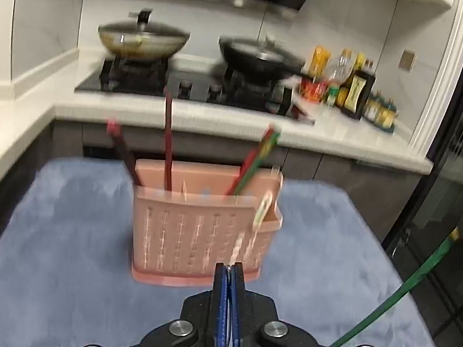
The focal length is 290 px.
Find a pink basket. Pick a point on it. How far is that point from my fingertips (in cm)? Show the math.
Where the fingertips would meet: at (228, 270), depth ≈ 13.1 cm
Pink basket: at (198, 230), depth ≈ 32.7 cm
Ahead = object depth − fingertip depth = 32.7 − 13.1 = 19.6 cm
Right of the fingertips ≈ -3.5 cm
Down from the fingertips ≈ 0.5 cm
Total distance = √(ahead² + right² + down²) = √(19.6² + (-3.5)² + 0.5²) = 19.9 cm
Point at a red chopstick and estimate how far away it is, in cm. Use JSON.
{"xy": [113, 127], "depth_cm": 23.5}
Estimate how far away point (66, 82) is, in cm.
77.0
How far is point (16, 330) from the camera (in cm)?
25.2
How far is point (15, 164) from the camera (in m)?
0.482
